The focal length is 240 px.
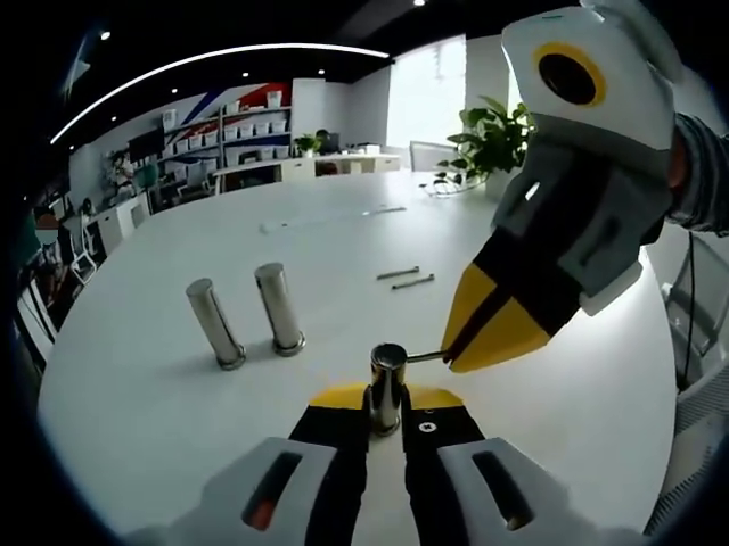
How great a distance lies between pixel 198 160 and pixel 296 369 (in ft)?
16.647

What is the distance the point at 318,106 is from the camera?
4003 millimetres

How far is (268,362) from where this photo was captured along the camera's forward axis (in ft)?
0.494

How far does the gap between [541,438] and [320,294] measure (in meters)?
0.217

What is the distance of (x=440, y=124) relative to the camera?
109.37 inches

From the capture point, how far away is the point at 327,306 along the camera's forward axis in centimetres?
20.9

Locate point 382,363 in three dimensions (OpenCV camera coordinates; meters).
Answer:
(0.001, 0.032, 0.087)

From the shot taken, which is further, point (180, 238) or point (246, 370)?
point (180, 238)

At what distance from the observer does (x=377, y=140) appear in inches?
159.35

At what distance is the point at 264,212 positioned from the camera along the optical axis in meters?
0.471

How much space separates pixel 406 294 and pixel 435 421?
0.538ft

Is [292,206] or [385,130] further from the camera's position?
[385,130]

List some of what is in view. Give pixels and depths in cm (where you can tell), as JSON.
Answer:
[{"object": "thin cotter pin", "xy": [425, 357]}, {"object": "upright metal pin", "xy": [387, 385], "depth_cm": 9.1}]

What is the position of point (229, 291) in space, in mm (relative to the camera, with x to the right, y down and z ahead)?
(-159, 15, 219)

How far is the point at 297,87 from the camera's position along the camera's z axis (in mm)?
3593

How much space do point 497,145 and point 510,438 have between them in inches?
28.97

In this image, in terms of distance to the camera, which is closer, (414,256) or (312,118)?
(414,256)

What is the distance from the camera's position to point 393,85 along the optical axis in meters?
3.238
